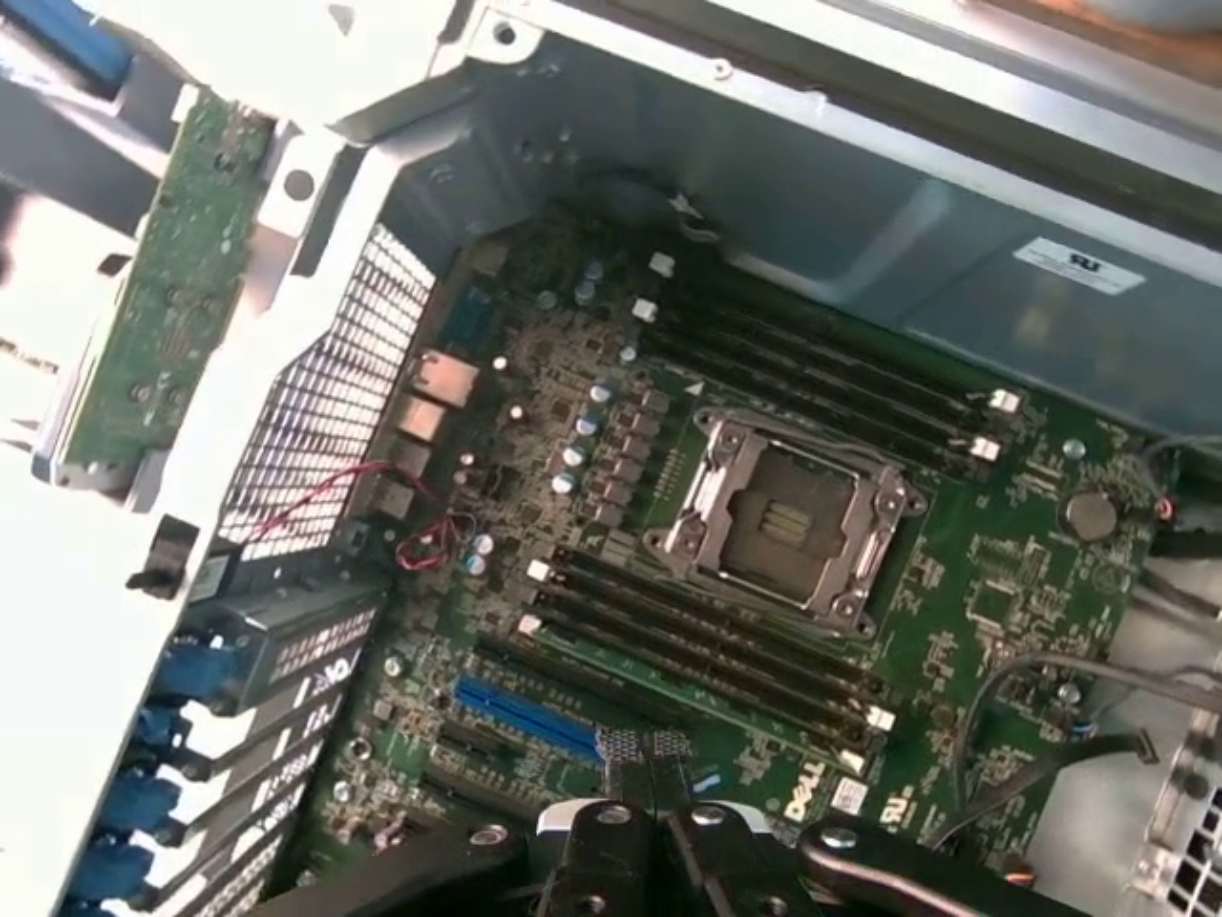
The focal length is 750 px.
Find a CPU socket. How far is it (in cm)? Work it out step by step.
Position in the image: (791, 514)
Edges: (692, 482), (883, 557)
Span in pixels = √((883 - 692)² + (557 - 482)²) = 205 px
Physical span ≈ 8.4 cm
Distance = focal length · physical span / span in pixels = 750 · 8.4 / 205 = 30.7 cm
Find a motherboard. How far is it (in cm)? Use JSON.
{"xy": [715, 514], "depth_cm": 30.9}
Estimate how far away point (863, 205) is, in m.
0.22
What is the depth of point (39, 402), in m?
0.34
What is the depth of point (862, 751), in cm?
30.2
